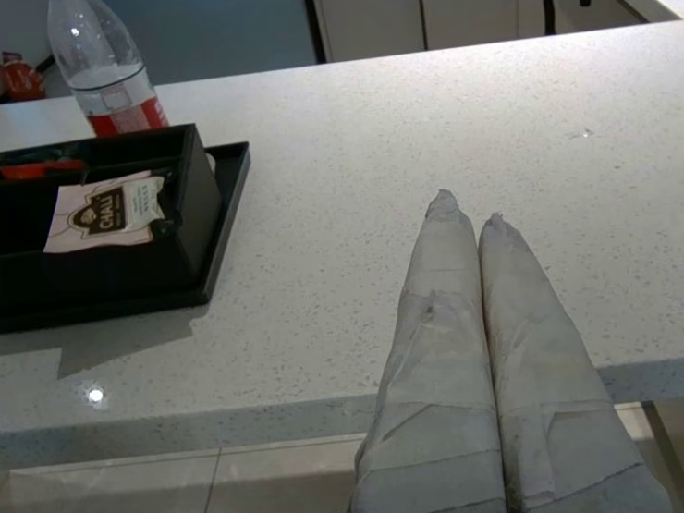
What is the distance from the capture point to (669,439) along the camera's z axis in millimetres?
1156

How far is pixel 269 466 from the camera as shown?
1.383 m

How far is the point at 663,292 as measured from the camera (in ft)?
1.264

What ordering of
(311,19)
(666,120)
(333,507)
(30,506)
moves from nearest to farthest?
(666,120) < (333,507) < (30,506) < (311,19)

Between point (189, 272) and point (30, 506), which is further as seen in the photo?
point (30, 506)

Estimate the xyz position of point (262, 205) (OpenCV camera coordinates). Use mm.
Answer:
(-72, -45, 564)

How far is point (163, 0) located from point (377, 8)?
27.77 inches

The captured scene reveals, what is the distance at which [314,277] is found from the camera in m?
0.466

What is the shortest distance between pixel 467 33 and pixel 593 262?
1.860 metres

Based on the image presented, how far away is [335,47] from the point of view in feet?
7.074

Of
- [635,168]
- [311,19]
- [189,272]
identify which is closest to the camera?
[189,272]

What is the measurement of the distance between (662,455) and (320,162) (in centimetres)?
103.5

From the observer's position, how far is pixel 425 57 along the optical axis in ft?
2.612

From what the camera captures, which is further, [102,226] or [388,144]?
[388,144]

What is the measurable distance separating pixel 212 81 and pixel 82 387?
20.48 inches

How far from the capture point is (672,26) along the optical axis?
2.521 ft

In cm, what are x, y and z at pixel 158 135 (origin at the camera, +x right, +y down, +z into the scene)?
(-14.7, -9.7, 50.8)

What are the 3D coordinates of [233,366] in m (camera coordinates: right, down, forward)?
(-0.072, 0.075, 0.408)

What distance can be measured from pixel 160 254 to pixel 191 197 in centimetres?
5.7

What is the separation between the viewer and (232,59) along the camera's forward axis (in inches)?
85.39

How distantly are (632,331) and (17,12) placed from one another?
15.899 ft

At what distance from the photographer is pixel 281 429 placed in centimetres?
38.9

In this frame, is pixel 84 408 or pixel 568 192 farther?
pixel 568 192
